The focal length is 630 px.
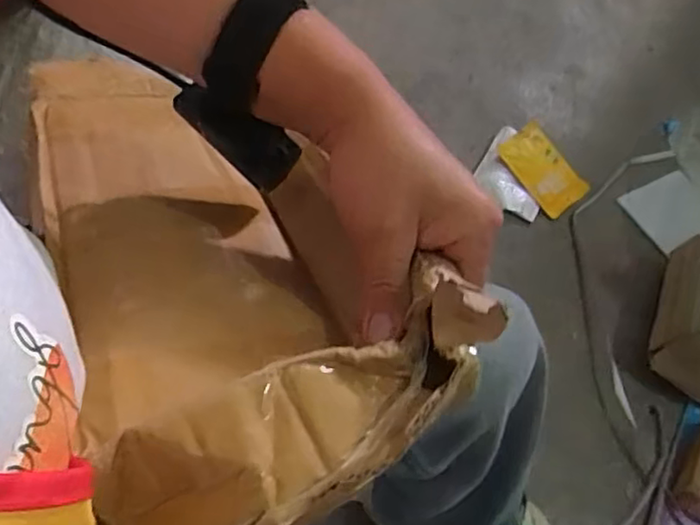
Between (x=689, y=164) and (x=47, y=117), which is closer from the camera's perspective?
(x=47, y=117)

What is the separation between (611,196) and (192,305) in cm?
96.7

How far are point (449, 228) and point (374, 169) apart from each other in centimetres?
4.2

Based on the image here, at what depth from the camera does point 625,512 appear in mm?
836

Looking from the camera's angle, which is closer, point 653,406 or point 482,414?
point 482,414

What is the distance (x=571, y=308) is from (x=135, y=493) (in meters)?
0.87

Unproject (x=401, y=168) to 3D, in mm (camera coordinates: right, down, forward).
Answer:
(22, -40, 271)

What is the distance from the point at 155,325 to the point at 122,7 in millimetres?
144

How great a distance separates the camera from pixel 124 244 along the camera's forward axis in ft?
1.07

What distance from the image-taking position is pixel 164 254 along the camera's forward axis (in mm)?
320

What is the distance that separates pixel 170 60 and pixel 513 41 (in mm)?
1119

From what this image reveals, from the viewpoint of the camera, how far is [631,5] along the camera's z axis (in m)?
1.32

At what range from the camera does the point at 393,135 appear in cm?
27.0

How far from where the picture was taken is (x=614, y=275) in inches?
39.80

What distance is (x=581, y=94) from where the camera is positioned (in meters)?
1.24

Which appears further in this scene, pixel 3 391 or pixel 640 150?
pixel 640 150

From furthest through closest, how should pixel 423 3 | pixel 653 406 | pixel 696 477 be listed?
pixel 423 3 > pixel 653 406 > pixel 696 477

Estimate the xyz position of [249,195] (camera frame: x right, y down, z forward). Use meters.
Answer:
(-0.061, -0.041, 0.383)

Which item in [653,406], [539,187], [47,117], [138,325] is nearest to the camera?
[138,325]

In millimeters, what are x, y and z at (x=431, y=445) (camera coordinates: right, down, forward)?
(60, 135, 467)

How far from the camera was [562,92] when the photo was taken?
123.4 centimetres

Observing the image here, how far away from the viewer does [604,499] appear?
851 millimetres

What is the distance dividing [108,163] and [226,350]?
0.19m
